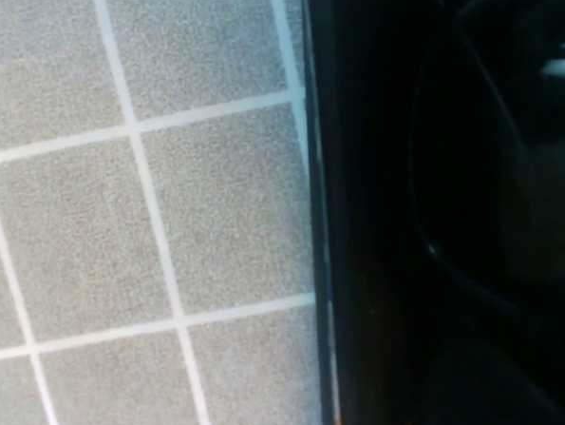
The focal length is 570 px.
Q1. Next, the distance between the surface at [100, 213] and the surface at [257, 277]. No need to be exact. Write numbers in words.
A1. four centimetres

Q2. Tell me how far into the scene the surface at [11, 180] sits, measured from the camera. No need to be exact. Write numbers in words.
A2. fourteen centimetres

Q3. How far back from the lens is the surface at [100, 213]? No need to be exact. Write numbers in words.
A3. fourteen centimetres

Q4. How far is the surface at [218, 64] from me, looking through this camera? No need to be exact. Write numbers in words.
A4. thirteen centimetres

Q5. What depth would a depth sensor at the camera report for the surface at [253, 396]? No need to be exact. Write numbers in words.
A5. fourteen centimetres

Q6. Tell me the distance between the camera and the surface at [141, 189]. No need to be exact. Write numbers in words.
A6. fourteen centimetres

Q7. Depth reading at the surface at [257, 277]? No need to be exact. Write numbers in words.
A7. fourteen centimetres

